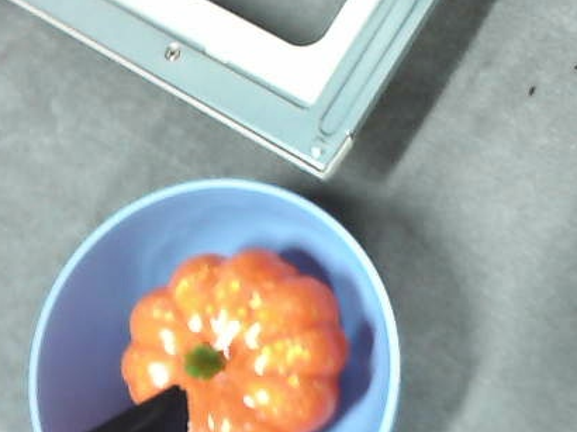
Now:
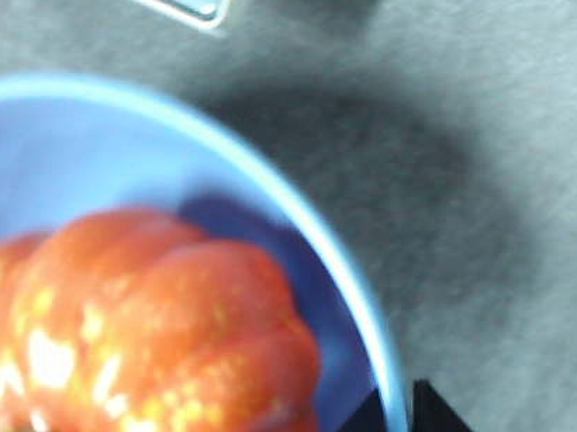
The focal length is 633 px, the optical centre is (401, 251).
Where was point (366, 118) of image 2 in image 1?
[381, 225]
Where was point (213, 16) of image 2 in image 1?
[324, 170]
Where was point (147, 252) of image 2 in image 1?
[278, 279]
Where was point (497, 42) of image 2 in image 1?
[457, 195]
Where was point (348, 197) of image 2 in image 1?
hidden
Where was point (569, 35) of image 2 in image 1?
[494, 197]
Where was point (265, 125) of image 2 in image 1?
hidden
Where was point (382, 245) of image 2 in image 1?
hidden
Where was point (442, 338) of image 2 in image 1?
[411, 352]
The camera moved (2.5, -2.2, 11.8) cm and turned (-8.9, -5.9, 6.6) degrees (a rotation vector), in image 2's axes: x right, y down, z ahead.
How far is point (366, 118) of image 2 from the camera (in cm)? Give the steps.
Same point in image 1: (381, 225)
Lens distortion: small
Corrected for the turn = (381, 225) rotated by (8.9, 5.9, -6.6) degrees = (438, 124)
Disparity in x = 438 - 366 = 72 px
Pixels from centre = 438 - 401 = 37 px
Depth = (focal length * move right - pixels from centre * move ahead) / disparity = (633 * 2.5 - 37 * 11.8) / 72 = (1582.5 - 436.6) / 72 = 1145.9 / 72 = 15.9 cm
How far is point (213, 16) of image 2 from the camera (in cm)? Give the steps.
Same point in image 1: (324, 170)
Lens distortion: small
Corrected for the turn = (324, 170) rotated by (8.9, 5.9, -6.6) degrees = (373, 74)
Disparity in x = 373 - 213 = 160 px
Pixels from centre = 373 - 401 = -28 px
Depth = (focal length * move right - pixels from centre * move ahead) / disparity = (633 * 2.5 - (-28) * 11.8) / 160 = (1582.5 - (-330.4)) / 160 = 1912.9 / 160 = 12.0 cm
